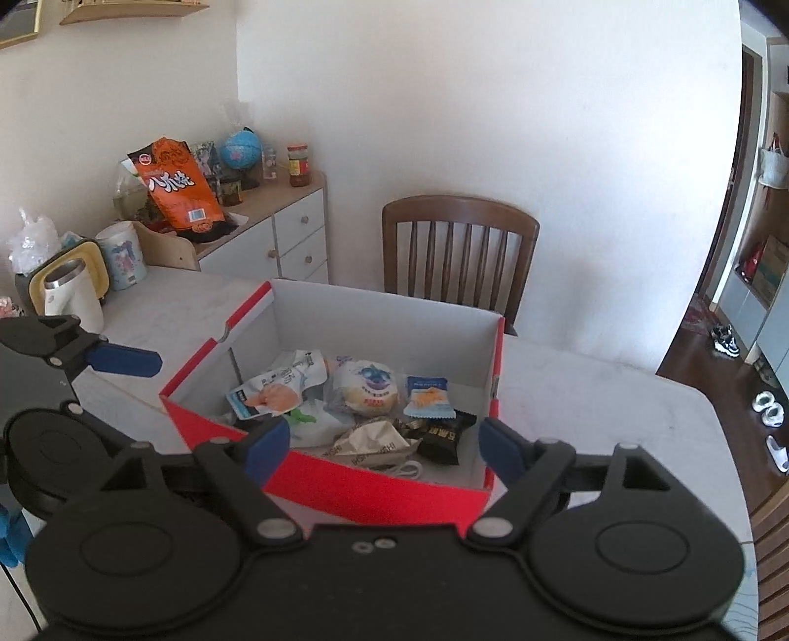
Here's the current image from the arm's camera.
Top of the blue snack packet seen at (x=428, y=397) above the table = 4.6 cm
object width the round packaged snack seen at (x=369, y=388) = 6.8 cm
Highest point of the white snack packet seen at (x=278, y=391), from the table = 6.5 cm
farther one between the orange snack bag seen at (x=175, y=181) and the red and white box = The orange snack bag
